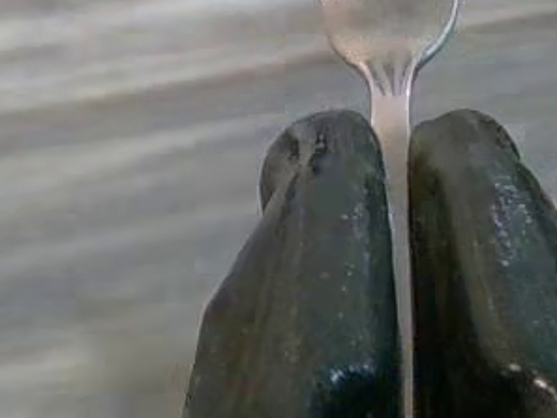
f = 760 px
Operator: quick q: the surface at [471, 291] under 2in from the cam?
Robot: Nope
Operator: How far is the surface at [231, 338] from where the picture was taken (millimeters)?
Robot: About 65mm
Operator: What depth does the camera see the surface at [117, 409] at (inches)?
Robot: About 7.4in
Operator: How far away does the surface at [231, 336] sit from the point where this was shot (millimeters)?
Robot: About 65mm
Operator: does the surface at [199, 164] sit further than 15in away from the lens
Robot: Nope
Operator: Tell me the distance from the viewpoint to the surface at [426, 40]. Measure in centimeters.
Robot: About 12.0cm
